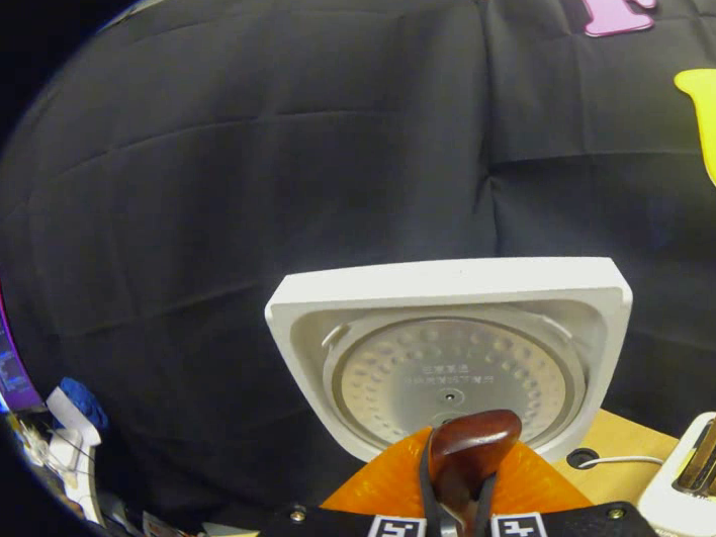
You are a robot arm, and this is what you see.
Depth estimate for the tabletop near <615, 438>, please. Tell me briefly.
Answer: Maybe 41.9 centimeters.
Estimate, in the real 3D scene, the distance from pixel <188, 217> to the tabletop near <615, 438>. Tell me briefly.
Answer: approx 112.6 centimeters
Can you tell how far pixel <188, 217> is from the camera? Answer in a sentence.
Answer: It's roughly 74.2 centimeters from the lens.
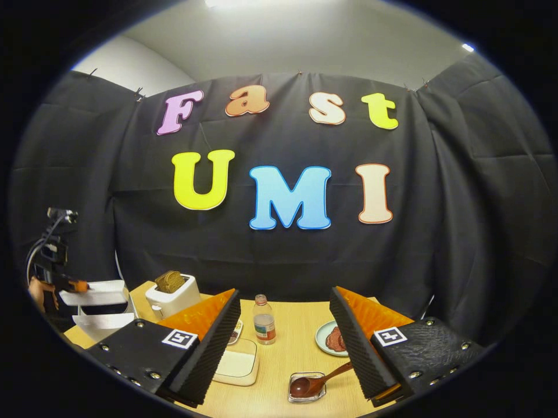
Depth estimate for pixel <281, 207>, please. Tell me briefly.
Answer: Maybe 78.6 centimeters.
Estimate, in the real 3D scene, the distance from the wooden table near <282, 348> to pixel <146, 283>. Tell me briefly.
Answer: approx 80.3 centimeters
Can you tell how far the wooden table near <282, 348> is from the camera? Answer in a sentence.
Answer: It's roughly 41.2 centimeters from the lens.
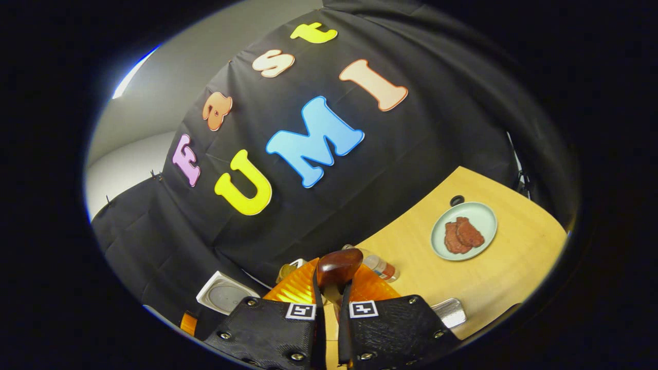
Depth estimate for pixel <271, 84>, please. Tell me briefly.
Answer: Maybe 60.1 centimeters.
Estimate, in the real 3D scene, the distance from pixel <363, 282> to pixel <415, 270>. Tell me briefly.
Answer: approx 40.7 centimeters
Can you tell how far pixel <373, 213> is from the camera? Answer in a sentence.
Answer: It's roughly 70.5 centimeters from the lens.
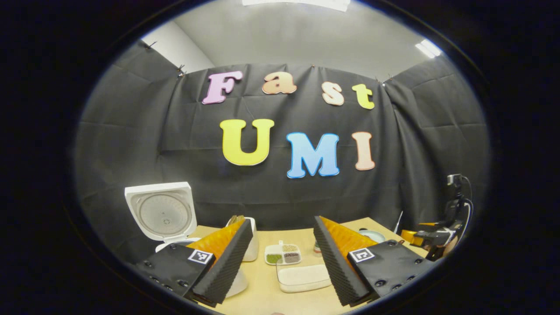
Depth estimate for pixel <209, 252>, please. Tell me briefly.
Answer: Maybe 7.1 centimeters.
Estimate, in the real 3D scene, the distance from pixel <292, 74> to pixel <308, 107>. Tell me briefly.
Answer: approx 35.5 centimeters
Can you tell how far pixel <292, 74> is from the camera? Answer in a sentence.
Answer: It's roughly 90.6 centimeters from the lens.
